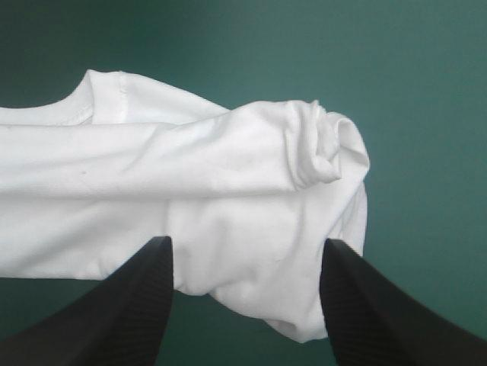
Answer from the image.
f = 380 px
the white T-shirt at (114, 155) offset left or right of the jaws	Left 9cm.
tool tip to the white T-shirt along axis	15cm.
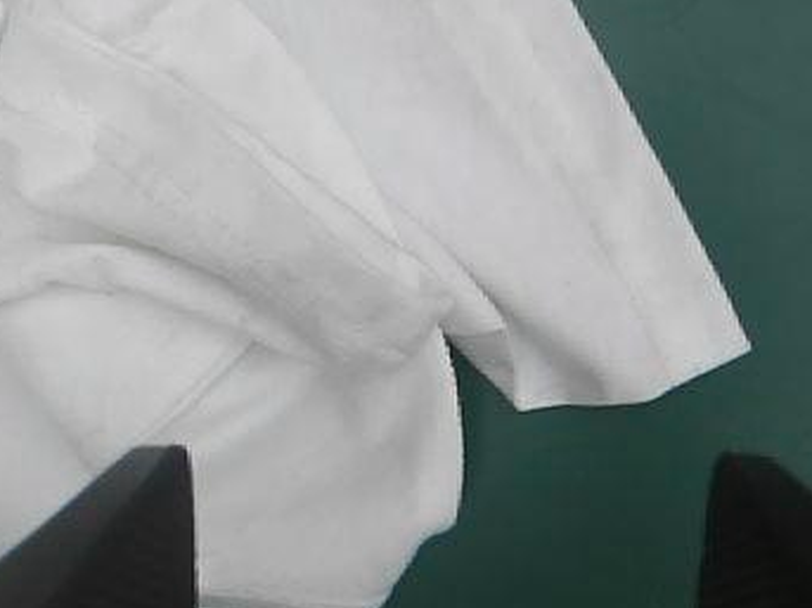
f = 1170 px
the white T-shirt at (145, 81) offset left or right of the jaws	Left 7cm.
tool tip to the white T-shirt along axis	15cm.
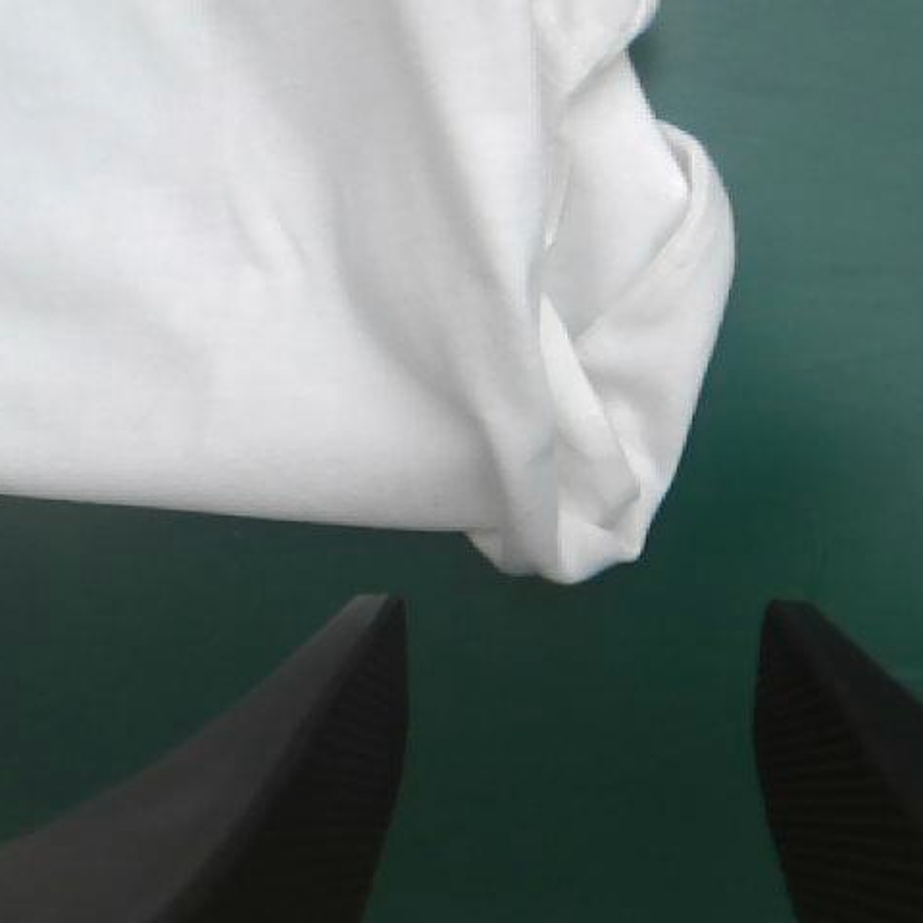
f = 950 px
the white T-shirt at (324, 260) offset left or right of the jaws	Left 5cm.
tool tip to the white T-shirt along axis	8cm.
